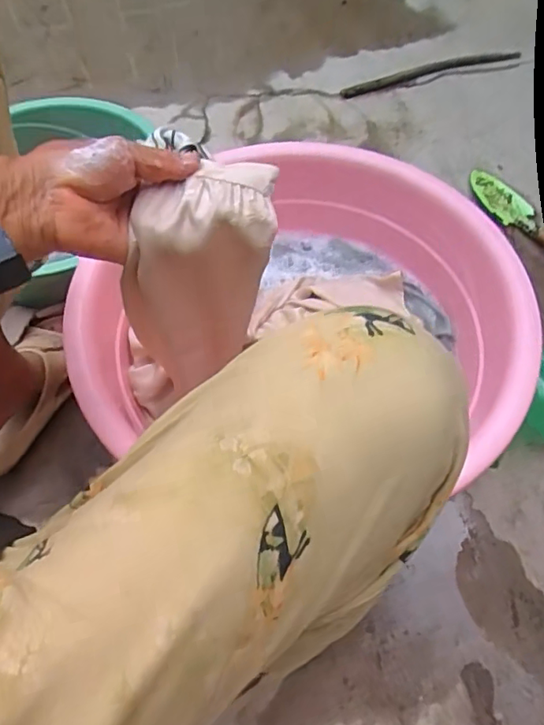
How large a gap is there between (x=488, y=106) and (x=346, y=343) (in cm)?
94.9

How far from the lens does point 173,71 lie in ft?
4.099

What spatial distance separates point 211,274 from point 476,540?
452 millimetres

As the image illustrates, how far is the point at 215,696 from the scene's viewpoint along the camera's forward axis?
23.7cm

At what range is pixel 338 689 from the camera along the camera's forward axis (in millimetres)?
563

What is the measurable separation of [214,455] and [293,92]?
3.249 ft

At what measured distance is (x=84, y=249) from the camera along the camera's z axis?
35.9 cm

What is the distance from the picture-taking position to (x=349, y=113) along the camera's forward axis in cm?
102.6

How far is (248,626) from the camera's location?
228 mm

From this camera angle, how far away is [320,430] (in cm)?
23.1

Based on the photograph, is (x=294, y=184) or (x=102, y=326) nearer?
(x=102, y=326)

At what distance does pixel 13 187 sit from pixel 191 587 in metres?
0.245

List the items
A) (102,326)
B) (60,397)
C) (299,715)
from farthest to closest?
(60,397) → (102,326) → (299,715)

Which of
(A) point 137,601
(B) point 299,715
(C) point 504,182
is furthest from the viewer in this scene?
(C) point 504,182

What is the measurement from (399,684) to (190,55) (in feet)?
4.164

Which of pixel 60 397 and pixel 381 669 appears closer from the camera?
pixel 381 669

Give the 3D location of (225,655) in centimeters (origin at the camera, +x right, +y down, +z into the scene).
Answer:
(-1.9, 12.1, 22.6)

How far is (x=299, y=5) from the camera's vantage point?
3.830ft

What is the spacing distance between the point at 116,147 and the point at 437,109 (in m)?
0.850

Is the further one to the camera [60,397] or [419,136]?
[419,136]

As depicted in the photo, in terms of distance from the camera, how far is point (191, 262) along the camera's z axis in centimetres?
39.6

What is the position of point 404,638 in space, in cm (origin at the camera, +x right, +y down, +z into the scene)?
(14.2, 29.7, 58.9)

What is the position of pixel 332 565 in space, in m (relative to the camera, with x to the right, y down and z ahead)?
(0.026, 0.088, 0.237)
